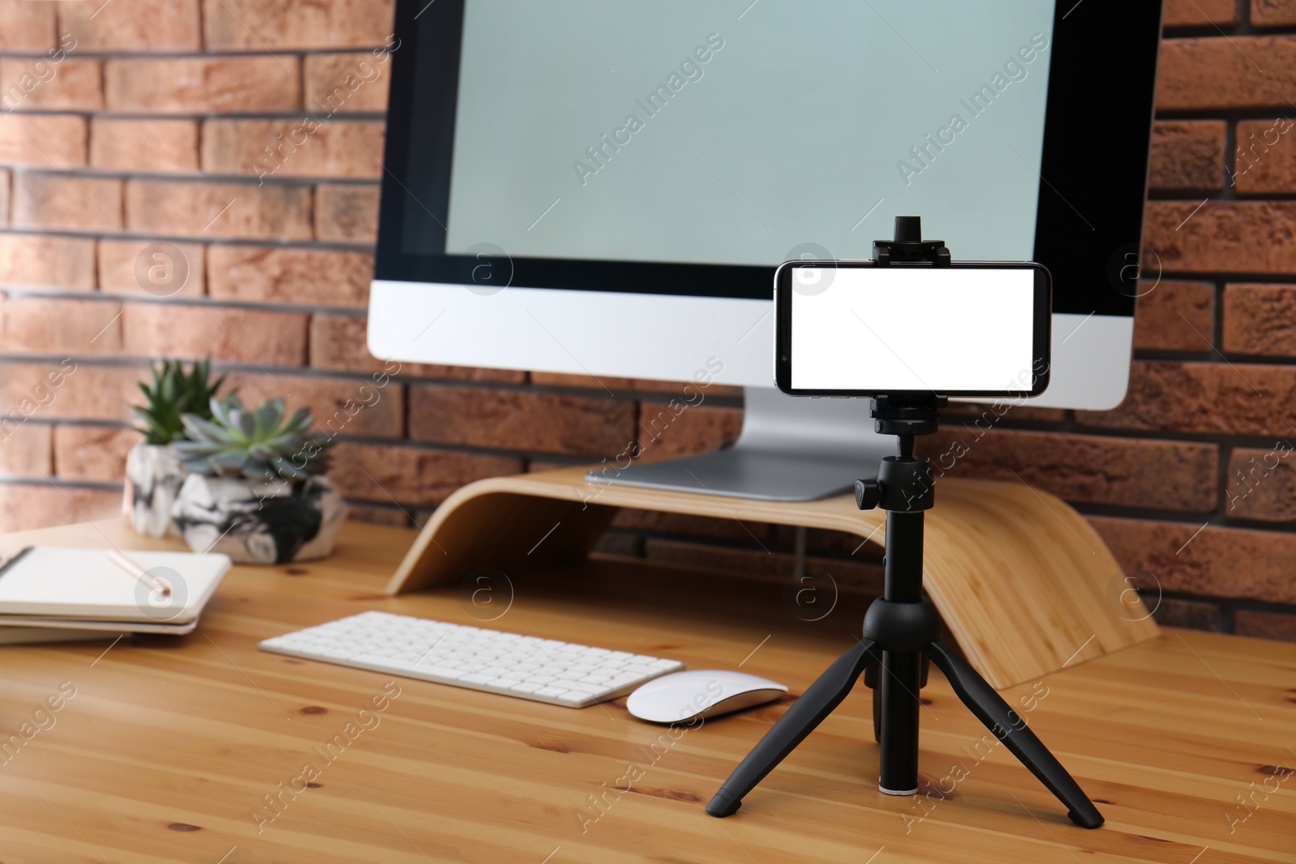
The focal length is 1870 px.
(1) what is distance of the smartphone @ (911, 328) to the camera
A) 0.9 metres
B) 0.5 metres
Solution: A
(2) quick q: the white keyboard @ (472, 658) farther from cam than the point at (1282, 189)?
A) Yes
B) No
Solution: B
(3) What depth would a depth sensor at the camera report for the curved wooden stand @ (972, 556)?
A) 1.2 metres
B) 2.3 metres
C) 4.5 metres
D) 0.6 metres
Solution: A
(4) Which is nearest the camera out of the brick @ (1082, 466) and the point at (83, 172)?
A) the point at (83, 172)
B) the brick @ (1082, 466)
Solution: B
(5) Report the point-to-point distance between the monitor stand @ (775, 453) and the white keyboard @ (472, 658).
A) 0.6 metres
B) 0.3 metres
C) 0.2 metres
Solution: B
